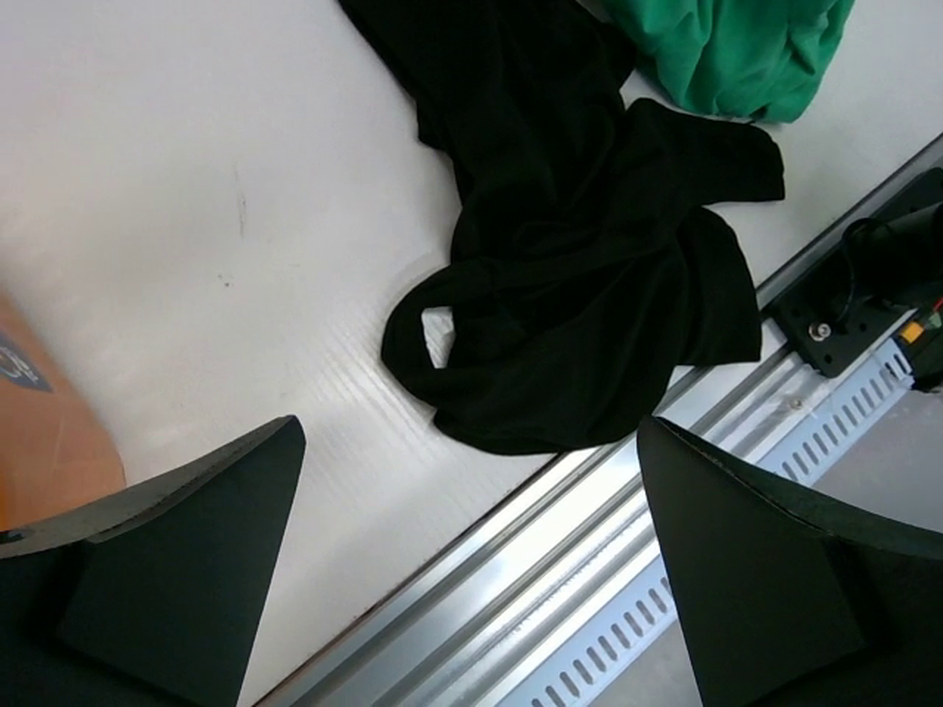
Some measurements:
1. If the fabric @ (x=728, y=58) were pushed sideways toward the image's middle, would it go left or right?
Left
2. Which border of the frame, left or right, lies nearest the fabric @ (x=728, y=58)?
Right
